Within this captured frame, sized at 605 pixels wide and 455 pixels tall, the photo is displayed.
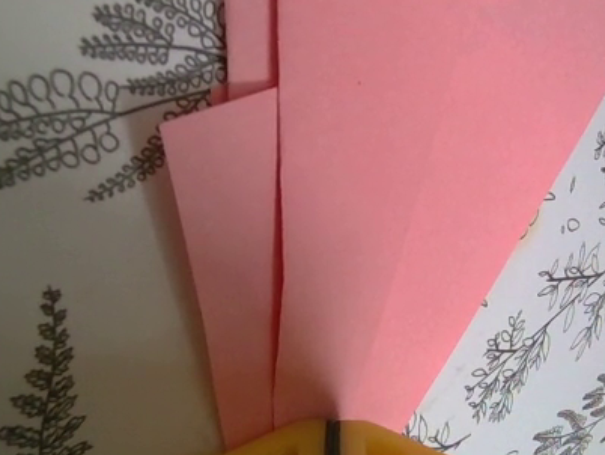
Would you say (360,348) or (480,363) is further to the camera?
(480,363)

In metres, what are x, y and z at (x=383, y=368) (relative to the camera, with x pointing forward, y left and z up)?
(0.099, -0.014, -0.024)

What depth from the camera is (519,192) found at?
0.111 m

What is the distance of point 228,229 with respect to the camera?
0.073 metres

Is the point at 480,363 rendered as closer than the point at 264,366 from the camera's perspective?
No

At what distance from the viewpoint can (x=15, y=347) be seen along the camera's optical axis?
62 millimetres

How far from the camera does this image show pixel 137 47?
0.205 feet

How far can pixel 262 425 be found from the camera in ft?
0.278

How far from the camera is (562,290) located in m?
0.131

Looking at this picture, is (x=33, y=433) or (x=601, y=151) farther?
(x=601, y=151)

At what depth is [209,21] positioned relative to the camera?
6.7 cm

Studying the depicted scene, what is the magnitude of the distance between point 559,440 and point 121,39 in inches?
5.68

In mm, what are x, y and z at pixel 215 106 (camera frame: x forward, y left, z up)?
(68, 10, 14)

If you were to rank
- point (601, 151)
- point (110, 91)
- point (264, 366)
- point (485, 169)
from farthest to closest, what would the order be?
point (601, 151) → point (485, 169) → point (264, 366) → point (110, 91)

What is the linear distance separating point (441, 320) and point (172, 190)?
0.058 m

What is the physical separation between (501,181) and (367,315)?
37 mm

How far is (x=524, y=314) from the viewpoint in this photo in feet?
0.404

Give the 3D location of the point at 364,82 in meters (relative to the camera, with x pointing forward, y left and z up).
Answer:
(0.080, -0.009, 0.020)

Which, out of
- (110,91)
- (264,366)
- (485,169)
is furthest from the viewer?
(485,169)

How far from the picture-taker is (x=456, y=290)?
0.346 feet
